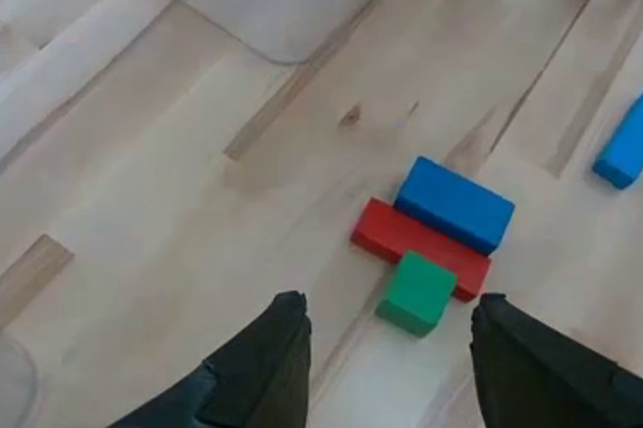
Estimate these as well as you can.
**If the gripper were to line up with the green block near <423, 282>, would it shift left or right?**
Right for the green block near <423, 282>.

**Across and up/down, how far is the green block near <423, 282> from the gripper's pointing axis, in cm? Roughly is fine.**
Move the gripper 3 cm to the right and 7 cm down.

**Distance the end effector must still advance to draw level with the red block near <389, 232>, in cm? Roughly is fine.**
18 cm ahead.

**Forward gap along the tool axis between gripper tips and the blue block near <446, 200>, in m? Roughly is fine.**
Roughly 0.19 m ahead of the tips.

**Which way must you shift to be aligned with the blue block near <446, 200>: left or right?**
Right, judging by the image.

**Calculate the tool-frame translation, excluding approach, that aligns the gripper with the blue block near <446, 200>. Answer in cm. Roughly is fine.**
The in-plane displacement from the gripper axis to the blue block near <446, 200> amounts to 5 cm to the right and 4 cm down.

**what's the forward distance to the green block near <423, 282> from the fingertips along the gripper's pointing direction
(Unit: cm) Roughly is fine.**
Around 16 cm to go.

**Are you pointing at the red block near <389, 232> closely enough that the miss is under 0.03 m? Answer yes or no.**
No.

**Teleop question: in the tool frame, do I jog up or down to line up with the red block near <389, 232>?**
In the gripper's own frame, the vertical direction toward the red block near <389, 232> is down.

